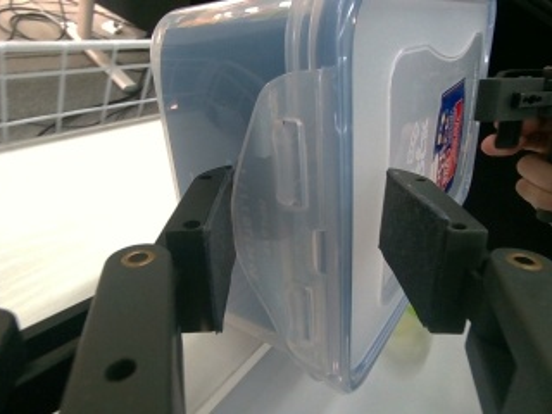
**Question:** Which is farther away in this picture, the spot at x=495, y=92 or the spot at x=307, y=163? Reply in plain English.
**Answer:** The spot at x=495, y=92, by depth.

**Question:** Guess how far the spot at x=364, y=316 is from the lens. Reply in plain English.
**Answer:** Roughly 0.160 meters.

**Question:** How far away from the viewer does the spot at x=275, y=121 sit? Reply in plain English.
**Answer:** Around 0.111 meters.

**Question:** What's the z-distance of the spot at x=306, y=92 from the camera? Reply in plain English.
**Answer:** I'd estimate 0.101 meters.

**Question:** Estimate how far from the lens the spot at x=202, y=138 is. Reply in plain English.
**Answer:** About 0.149 meters from the camera.

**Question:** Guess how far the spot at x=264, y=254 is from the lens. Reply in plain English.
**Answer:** 0.141 meters from the camera.

